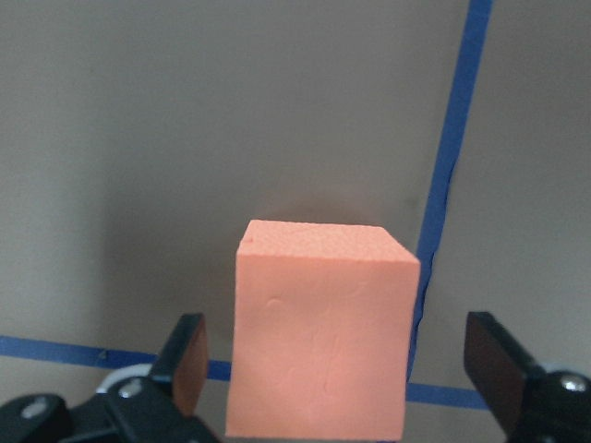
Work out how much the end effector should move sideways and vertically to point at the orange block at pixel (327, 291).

Translate 0.1in left and 0.8in up.

